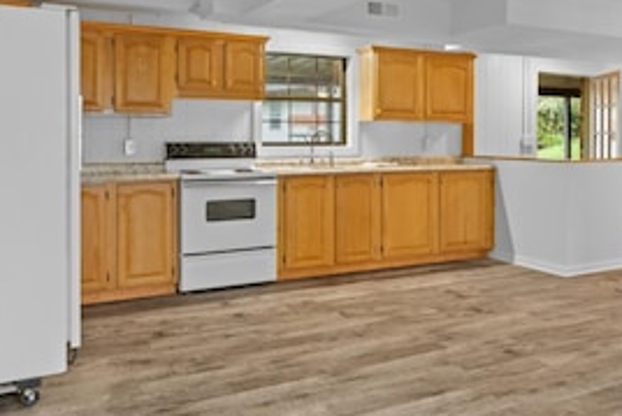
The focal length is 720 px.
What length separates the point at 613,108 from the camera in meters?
7.99

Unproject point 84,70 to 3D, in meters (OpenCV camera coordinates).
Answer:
(-1.67, -1.06, 5.70)

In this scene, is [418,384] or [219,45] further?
[219,45]

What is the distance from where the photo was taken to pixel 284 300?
17.6ft

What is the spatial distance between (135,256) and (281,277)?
1.16m

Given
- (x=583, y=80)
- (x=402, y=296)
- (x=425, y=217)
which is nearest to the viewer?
(x=402, y=296)

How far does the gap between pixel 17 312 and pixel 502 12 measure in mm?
3759

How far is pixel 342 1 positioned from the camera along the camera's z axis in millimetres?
4385

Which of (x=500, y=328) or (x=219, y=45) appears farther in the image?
(x=219, y=45)

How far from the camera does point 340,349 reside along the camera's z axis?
416cm

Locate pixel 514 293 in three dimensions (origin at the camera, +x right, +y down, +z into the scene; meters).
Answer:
(1.55, 0.65, 5.32)

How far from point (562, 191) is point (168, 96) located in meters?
3.36

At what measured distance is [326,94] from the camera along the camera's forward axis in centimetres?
684

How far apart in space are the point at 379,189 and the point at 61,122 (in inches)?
131

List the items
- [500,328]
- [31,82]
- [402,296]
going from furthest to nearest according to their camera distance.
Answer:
[402,296], [500,328], [31,82]

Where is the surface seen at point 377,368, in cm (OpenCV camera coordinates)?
(37, 83, 381)

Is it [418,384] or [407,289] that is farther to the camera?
[407,289]

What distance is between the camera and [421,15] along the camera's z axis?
19.1 feet

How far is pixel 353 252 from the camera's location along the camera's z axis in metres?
6.23

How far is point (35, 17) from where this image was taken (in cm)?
334

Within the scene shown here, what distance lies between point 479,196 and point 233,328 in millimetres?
3022

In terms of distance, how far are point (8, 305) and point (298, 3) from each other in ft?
7.78

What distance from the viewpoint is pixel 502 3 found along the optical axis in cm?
520
